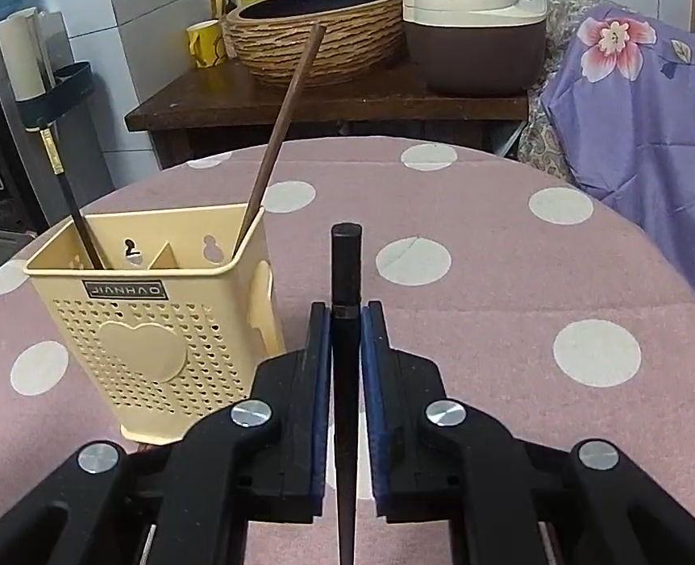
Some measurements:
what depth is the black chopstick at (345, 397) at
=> 125 millimetres.
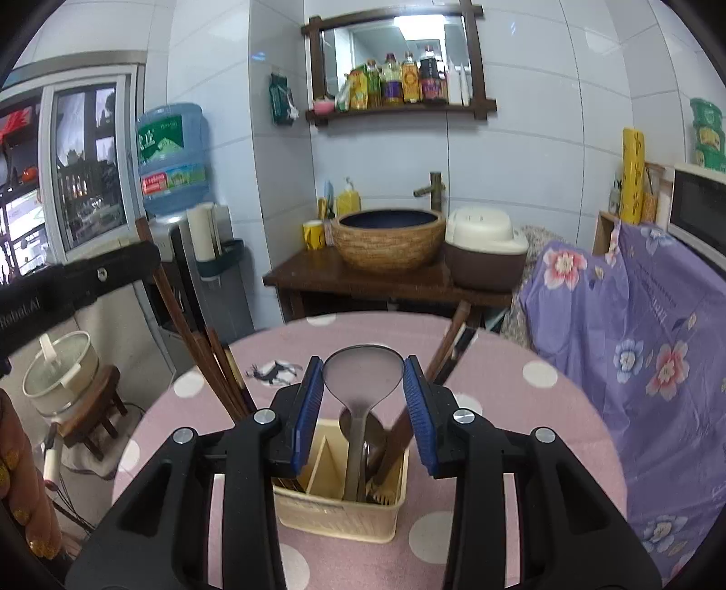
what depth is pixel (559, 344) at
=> 597 millimetres.
